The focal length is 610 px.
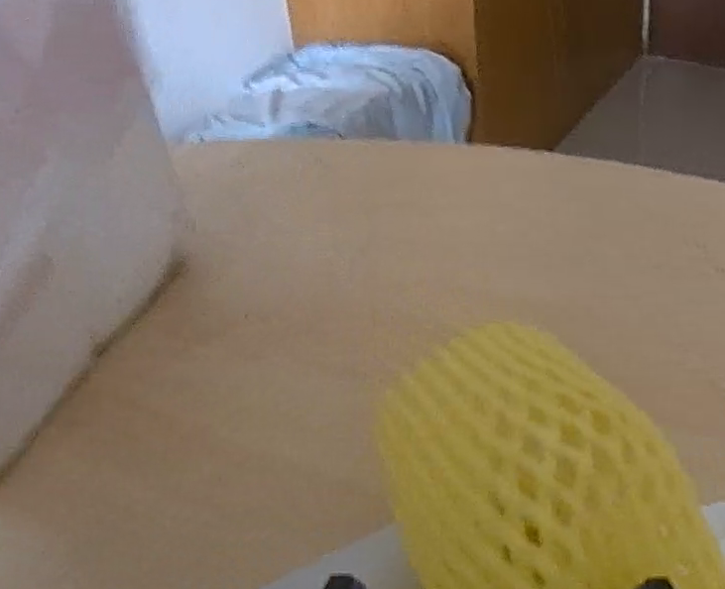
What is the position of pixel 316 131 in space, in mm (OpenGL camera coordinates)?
(-109, 355, -1290)

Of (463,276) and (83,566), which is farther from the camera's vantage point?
(463,276)

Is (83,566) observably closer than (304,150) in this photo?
Yes

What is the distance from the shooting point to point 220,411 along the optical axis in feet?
0.755

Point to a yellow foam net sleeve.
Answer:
[556,542]

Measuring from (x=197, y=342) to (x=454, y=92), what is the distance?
139.1cm

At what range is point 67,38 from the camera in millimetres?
233

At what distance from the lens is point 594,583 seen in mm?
93

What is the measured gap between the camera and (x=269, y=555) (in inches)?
6.77

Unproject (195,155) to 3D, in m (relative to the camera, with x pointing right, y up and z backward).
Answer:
(-0.144, 0.122, -0.497)

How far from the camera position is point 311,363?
0.791 feet

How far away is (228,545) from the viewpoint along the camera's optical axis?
17.8 cm

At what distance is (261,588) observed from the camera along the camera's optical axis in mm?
159

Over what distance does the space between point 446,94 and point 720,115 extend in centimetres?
178.7

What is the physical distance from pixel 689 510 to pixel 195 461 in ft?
0.549

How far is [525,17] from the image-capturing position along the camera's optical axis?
5.686 ft

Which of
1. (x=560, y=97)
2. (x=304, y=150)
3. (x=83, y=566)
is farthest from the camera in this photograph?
(x=560, y=97)

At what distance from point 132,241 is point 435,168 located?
0.606 ft
